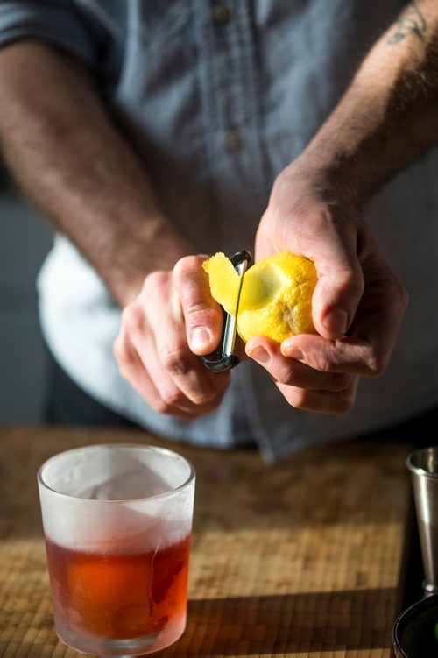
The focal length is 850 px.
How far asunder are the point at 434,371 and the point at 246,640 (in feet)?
1.64

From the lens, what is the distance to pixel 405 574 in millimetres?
760

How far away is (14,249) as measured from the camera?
2.04m

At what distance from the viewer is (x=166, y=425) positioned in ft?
3.36

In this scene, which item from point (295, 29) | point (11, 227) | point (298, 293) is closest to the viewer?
point (298, 293)

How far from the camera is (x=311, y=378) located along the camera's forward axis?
21.9 inches

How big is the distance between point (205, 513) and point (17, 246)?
133 centimetres

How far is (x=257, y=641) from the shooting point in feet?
2.08

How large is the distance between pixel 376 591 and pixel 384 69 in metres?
0.43

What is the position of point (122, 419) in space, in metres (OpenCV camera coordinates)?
(-0.12, 0.11, 1.07)

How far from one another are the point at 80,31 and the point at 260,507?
59 centimetres

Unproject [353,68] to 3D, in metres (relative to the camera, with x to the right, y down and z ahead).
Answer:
(0.12, -0.24, 0.78)

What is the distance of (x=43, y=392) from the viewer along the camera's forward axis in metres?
2.11

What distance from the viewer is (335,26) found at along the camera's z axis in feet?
2.93

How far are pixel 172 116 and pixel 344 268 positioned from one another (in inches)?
20.0

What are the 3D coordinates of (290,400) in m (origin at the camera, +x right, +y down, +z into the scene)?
(0.05, 0.05, 0.61)

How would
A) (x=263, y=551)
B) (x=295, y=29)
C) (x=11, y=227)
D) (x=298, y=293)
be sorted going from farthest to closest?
(x=11, y=227) → (x=295, y=29) → (x=263, y=551) → (x=298, y=293)

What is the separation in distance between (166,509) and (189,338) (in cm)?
12

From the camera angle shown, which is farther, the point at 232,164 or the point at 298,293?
the point at 232,164

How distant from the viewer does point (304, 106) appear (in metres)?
0.92

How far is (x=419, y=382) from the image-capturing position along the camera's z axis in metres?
1.02

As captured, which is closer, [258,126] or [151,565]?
[151,565]

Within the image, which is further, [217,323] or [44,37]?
[44,37]
